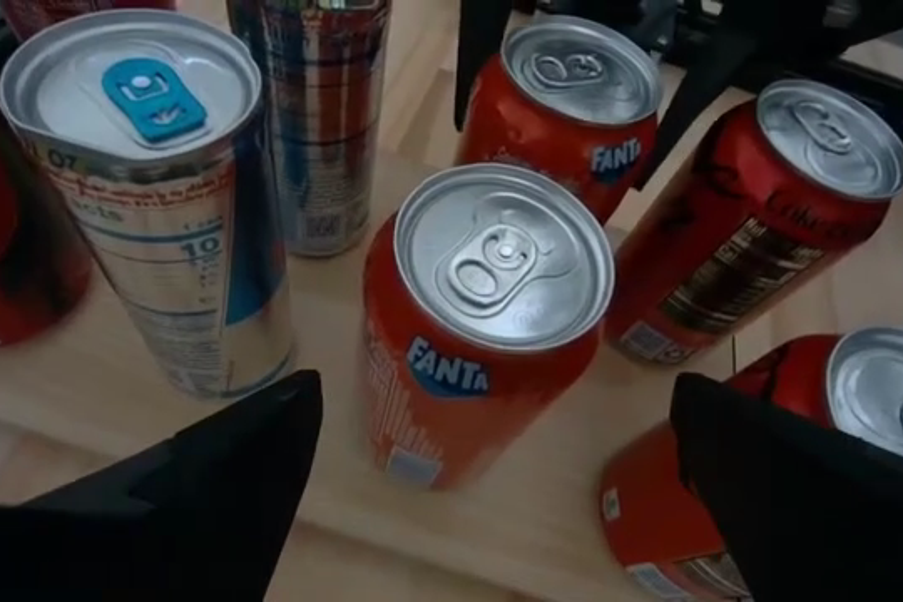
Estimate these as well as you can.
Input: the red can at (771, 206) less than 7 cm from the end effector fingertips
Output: no
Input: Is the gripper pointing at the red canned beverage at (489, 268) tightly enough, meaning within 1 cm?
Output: no
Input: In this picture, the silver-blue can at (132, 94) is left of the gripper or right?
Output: I'd say left.
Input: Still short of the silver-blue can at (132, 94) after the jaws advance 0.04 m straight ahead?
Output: no
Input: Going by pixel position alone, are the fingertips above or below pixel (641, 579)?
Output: In the shot, the fingertips are above pixel (641, 579).
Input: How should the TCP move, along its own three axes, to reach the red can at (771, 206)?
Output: In the tool frame, the offset from the fingertips to the red can at (771, 206) is 9.3 cm to the right, 2.6 cm up and 8.0 cm forward.
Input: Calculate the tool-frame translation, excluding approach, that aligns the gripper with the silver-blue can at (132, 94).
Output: The gripper should go 8.1 cm to the left and 5.9 cm up.
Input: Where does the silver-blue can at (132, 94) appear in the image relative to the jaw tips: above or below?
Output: The silver-blue can at (132, 94) appears above the jaw tips in the image.
